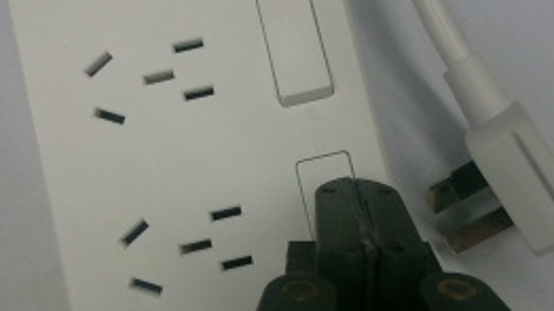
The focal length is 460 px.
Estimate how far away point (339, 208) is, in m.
0.085
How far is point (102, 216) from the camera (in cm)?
11.5
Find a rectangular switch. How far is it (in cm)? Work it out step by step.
Position in the image: (301, 75)
Opposite edges: (269, 52), (321, 39)
Span in the image = √((321 - 269)² + (52 - 39)²) = 54 px
Real span ≈ 1.3 cm
Distance from the camera = focal length × real span / span in the image = 460 × 1.3 / 54 = 11.1 cm
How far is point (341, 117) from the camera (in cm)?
11.6
